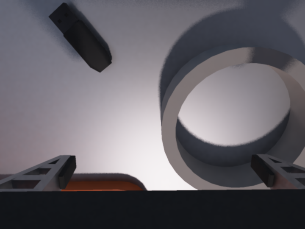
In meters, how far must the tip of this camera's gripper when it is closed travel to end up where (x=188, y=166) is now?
0.041

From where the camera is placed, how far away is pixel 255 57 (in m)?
0.130

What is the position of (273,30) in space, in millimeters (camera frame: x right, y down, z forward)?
(70, -49, 148)

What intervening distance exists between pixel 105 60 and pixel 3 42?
63mm

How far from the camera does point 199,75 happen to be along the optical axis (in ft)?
0.439

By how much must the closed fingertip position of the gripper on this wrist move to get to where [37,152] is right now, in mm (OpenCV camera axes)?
(-86, 5, 60)

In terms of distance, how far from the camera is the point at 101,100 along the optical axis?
16.4cm

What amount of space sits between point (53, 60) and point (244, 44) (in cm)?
11.4

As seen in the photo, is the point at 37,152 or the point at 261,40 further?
the point at 37,152

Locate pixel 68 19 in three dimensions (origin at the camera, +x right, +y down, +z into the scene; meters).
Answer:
(-0.047, -0.053, 0.142)

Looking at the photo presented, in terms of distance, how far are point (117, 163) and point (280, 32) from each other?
0.437 ft

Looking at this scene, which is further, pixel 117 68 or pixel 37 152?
pixel 37 152

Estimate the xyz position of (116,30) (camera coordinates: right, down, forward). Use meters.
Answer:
(-0.021, -0.049, 0.150)

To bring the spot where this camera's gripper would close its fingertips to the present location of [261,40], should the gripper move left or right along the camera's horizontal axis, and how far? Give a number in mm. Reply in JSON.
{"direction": "right", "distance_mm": 59}

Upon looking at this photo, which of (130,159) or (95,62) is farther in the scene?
(130,159)

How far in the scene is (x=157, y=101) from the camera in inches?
6.46

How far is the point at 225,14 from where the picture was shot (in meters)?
0.146

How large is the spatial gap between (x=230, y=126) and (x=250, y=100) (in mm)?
21

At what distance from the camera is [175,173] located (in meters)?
0.182

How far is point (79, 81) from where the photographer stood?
0.525 feet

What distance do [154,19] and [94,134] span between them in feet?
0.272

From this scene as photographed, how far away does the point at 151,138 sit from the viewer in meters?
0.173

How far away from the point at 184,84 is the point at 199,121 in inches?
1.62

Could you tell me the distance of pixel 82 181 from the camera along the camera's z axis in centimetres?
18.5
